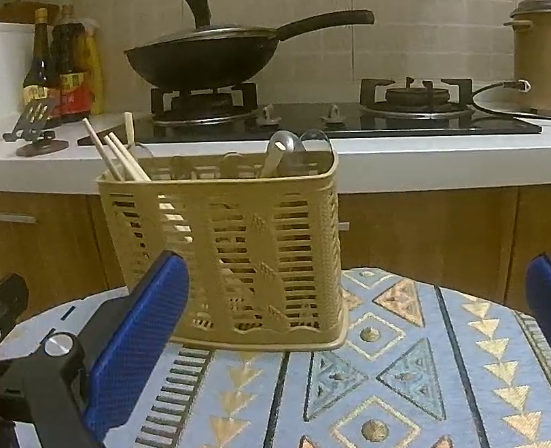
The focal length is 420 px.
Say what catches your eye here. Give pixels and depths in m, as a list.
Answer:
- patterned cloth (376, 437): 0.235 m

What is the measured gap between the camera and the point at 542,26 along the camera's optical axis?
0.616m

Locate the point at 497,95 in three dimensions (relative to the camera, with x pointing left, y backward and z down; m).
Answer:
(-0.563, -0.921, -0.318)

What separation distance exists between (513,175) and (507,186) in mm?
28

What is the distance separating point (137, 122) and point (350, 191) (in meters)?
0.492

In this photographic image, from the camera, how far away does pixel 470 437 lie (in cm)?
21.6

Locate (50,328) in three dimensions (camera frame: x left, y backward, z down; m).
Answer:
(0.228, -0.369, 0.113)

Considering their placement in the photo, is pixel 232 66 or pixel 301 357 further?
pixel 232 66

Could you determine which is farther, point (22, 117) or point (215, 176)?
point (22, 117)

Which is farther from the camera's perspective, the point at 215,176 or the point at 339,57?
the point at 339,57

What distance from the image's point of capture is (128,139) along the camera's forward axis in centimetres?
35.1

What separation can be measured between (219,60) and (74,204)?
1.110 ft

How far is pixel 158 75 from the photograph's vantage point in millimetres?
705

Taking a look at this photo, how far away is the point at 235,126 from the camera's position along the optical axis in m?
0.658

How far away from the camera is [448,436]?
22.1cm

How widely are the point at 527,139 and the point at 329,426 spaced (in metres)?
0.456

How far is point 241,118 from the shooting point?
2.433ft

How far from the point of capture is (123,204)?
0.307 metres
